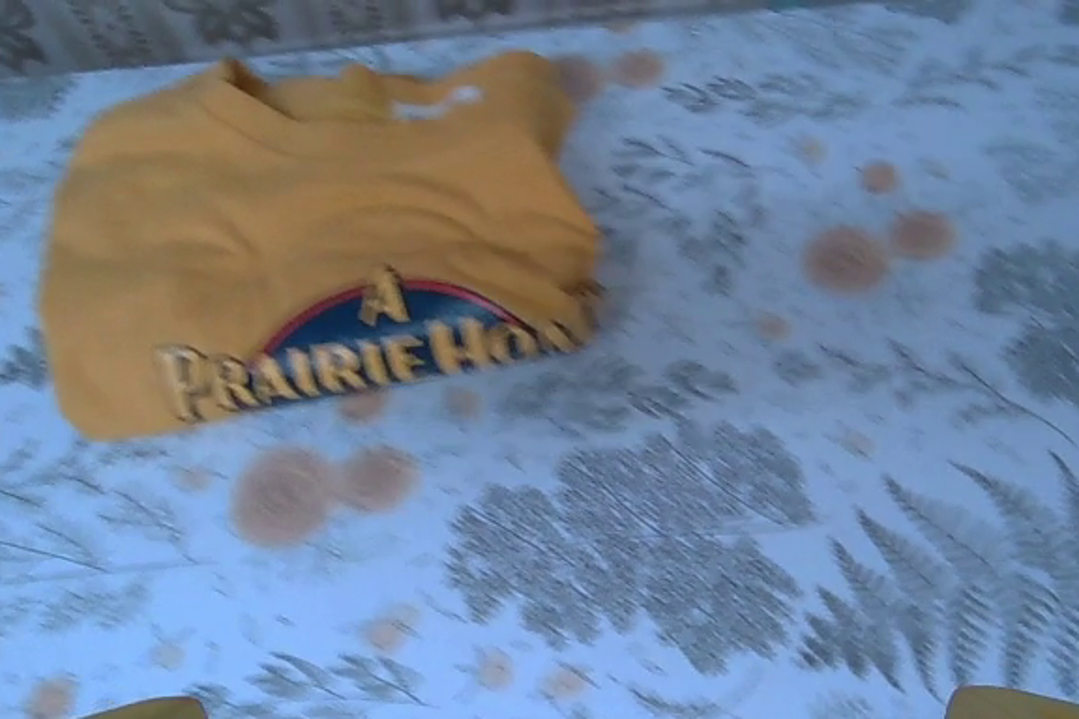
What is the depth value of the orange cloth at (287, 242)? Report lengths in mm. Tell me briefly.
Approximately 311 mm.

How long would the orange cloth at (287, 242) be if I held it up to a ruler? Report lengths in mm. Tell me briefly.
228 mm end to end.

